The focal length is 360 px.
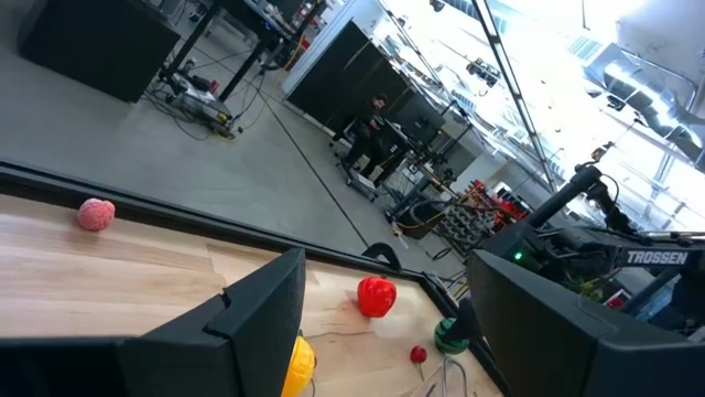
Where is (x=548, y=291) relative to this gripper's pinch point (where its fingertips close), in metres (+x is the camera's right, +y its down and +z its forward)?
(0.031, 0.000, -0.034)

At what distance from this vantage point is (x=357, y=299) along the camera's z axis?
1.739ft

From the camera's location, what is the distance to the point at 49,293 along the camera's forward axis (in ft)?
0.774

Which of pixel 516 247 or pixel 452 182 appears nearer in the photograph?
pixel 516 247

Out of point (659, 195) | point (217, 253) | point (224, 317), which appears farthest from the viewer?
point (659, 195)

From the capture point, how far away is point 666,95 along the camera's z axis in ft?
9.873

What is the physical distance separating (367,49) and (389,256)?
4000 mm

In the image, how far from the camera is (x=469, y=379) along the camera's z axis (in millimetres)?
576

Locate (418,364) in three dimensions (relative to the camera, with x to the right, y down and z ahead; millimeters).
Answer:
(89, 231, 506)

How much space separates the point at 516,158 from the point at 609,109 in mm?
1103

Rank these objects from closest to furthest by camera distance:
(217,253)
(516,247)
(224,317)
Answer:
1. (224,317)
2. (217,253)
3. (516,247)

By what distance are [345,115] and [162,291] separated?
14.192 feet

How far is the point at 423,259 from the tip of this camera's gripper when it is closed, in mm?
3970

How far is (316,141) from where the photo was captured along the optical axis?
486.5cm

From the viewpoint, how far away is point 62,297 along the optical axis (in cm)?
24.1

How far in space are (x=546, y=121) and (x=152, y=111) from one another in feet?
13.540

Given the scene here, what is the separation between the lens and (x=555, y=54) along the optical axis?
3.610m

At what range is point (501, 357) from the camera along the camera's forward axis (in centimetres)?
8.6

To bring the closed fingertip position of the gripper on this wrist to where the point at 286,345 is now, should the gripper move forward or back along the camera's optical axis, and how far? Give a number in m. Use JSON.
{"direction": "back", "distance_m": 0.023}

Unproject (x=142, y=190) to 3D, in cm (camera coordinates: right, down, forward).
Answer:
(-107.8, -6.2, 179.4)

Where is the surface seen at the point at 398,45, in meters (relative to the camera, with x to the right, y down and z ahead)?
(0.557, -2.042, 4.640)

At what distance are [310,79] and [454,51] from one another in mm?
1858

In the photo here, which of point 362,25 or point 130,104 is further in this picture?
point 362,25

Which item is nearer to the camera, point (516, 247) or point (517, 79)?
point (516, 247)

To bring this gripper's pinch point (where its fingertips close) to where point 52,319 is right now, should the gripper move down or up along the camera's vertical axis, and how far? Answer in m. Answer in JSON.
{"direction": "down", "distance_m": 0.056}

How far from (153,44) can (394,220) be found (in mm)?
2926

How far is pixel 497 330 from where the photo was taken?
88 mm
